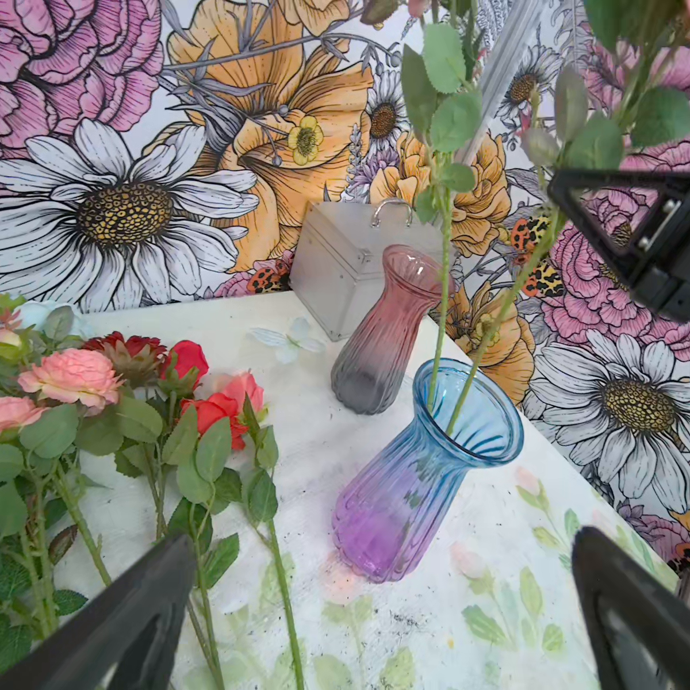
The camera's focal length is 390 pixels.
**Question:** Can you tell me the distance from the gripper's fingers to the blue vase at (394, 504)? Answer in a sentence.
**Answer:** Right now, the blue vase at (394, 504) is 27.4 centimetres from the gripper tips.

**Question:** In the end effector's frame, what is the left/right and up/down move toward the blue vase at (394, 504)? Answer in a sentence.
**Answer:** It's 0.6 centimetres to the right and 20.0 centimetres down in the gripper's frame.

